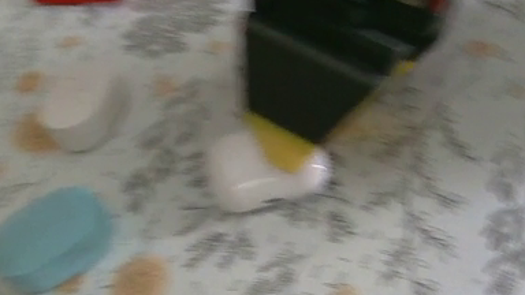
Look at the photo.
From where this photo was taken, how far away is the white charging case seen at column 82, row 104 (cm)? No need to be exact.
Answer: 31
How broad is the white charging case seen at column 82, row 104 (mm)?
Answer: 48
